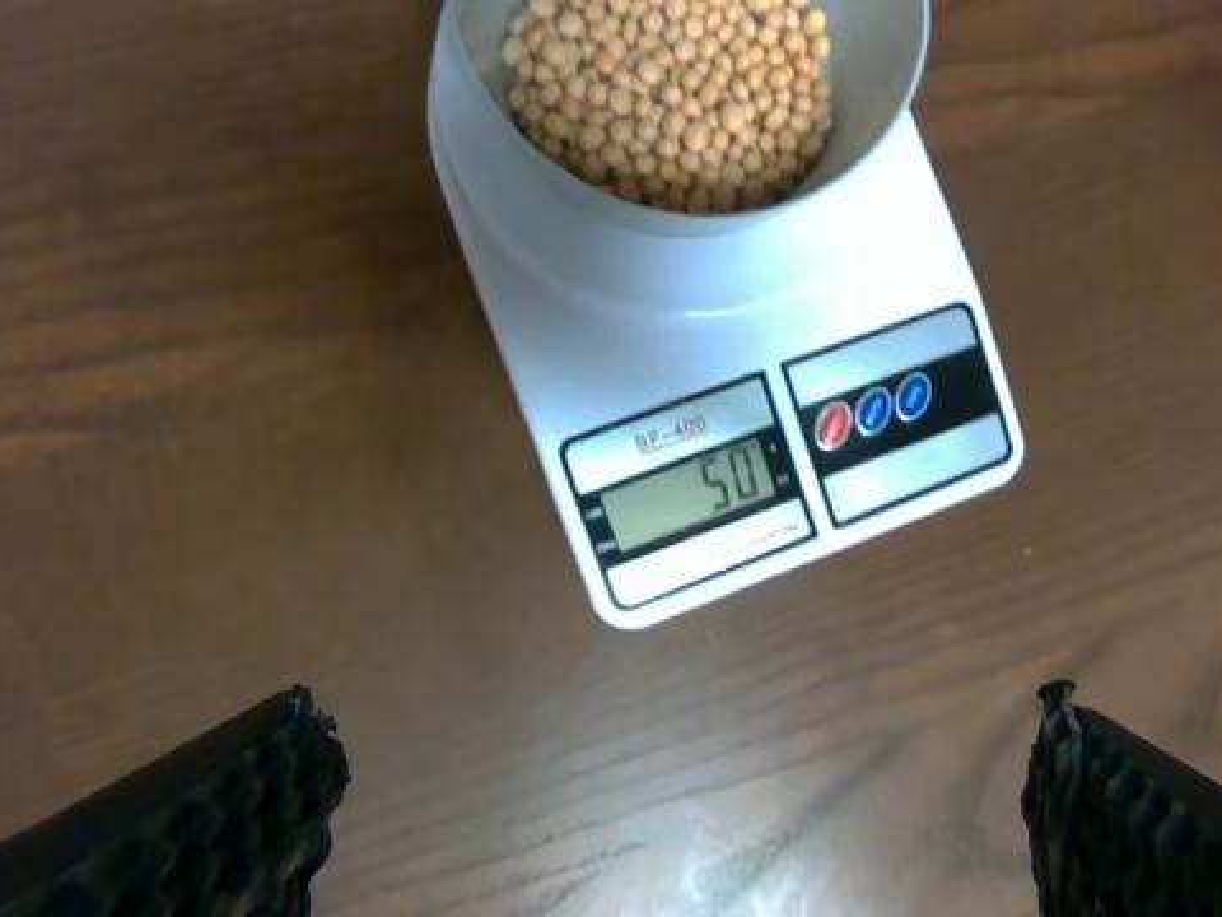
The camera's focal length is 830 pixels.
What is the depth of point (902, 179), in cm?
26.9
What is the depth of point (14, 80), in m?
0.25
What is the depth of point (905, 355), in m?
0.27
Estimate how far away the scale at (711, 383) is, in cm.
26.6
